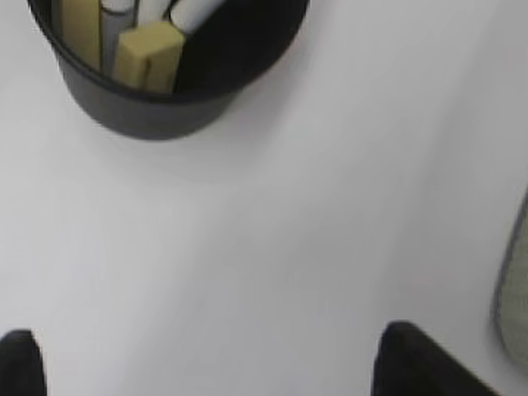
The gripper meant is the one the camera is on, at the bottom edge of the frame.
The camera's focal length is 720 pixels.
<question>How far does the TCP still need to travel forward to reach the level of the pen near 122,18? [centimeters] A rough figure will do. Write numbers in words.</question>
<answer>Fifteen centimetres</answer>
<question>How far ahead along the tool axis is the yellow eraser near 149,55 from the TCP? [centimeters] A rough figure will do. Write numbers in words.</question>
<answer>Fifteen centimetres</answer>
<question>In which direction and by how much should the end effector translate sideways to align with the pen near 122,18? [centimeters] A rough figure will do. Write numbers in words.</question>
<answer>Three centimetres to the left</answer>
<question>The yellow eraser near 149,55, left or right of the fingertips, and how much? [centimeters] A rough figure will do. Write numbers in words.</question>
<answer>Two centimetres to the left</answer>
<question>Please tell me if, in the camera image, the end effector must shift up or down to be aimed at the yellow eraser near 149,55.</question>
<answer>Up</answer>
